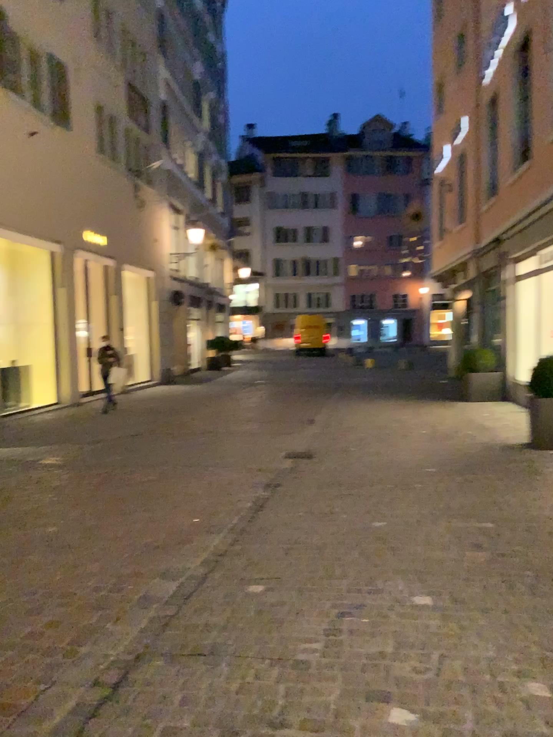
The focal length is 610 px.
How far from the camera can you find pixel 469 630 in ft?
8.91

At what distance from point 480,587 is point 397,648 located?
2.55 feet

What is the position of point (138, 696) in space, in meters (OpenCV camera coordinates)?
(-0.52, 1.29, 2.33)

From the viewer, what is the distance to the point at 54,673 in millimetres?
2521

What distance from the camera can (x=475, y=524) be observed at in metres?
4.14

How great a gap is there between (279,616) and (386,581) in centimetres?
67

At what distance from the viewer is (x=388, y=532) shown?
4.11 meters

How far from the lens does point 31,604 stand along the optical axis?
125 inches

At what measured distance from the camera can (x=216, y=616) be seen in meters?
3.01

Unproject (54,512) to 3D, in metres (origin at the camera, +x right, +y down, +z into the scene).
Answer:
(-1.71, 1.18, 4.74)

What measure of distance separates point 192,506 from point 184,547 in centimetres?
93

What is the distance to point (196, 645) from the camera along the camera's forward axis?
272cm

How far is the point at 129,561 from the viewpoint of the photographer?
148 inches

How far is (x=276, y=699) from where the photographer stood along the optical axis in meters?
2.26

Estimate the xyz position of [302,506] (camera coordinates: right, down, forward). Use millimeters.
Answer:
(216, 1165, 4859)
